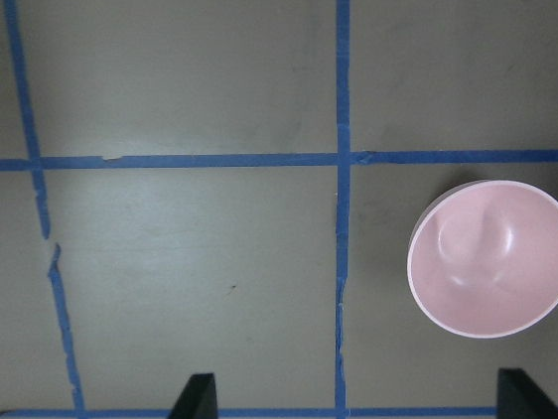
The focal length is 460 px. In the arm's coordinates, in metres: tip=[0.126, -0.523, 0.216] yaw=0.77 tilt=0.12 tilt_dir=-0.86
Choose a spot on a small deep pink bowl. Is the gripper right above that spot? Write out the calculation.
Small deep pink bowl: at (492, 249)
Where the gripper would land: (338, 226)
Error right in the image ~ 0.127 m
Error up in the image ~ -0.023 m
Image right, in the arm's axes = (cos(yaw), sin(yaw)) = (cos(0.77), sin(0.77)) = (0.718, 0.696)
Image up, in the arm's axes = (-sin(yaw), cos(yaw)) = (-0.696, 0.718)
Move = error right * image right + error up * image up = 0.127 * (0.718, 0.696) + (-0.023) * (-0.696, 0.718) = (0.107, 0.072) m
New position = tip + move = (0.126, -0.523) + (0.107, 0.072) = (0.233, -0.451) m
Distance to move = sqrt(0.107**2 + 0.072**2) = 0.129 m
Lined up (within 0.02 m)? 0.129 >= 0.02, so no
